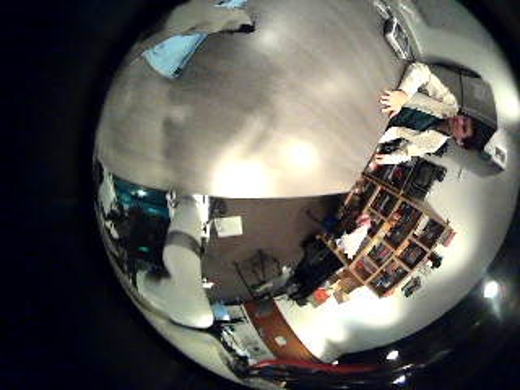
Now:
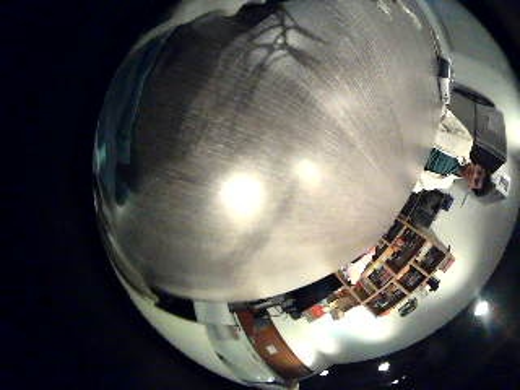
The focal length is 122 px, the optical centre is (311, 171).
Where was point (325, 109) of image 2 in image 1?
[251, 46]
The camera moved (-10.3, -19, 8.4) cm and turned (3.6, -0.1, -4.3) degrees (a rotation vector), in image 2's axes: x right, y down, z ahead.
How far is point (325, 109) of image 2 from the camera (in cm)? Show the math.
Same point in image 1: (251, 46)
Lens distortion: too large to triangulate
Depth by eye: about 7.4 cm
